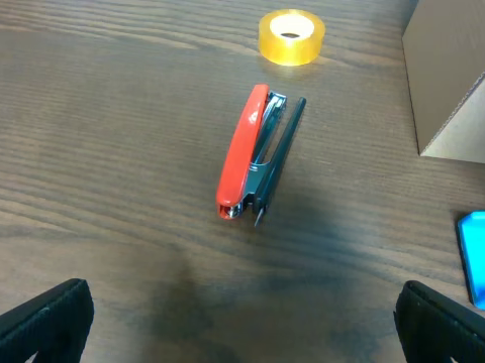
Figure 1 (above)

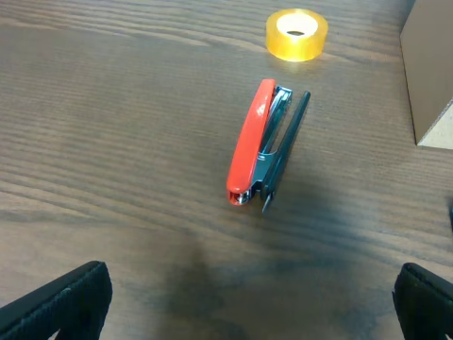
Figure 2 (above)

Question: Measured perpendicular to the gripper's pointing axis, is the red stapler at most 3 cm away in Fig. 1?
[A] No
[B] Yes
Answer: [B]

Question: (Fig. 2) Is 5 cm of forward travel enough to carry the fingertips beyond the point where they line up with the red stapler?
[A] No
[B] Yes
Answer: [A]

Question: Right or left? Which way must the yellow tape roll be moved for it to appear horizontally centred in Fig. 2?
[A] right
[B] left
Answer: [B]

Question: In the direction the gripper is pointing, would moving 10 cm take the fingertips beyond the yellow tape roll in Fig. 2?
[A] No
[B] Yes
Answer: [A]

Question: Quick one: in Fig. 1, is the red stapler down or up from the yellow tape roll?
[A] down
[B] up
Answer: [A]

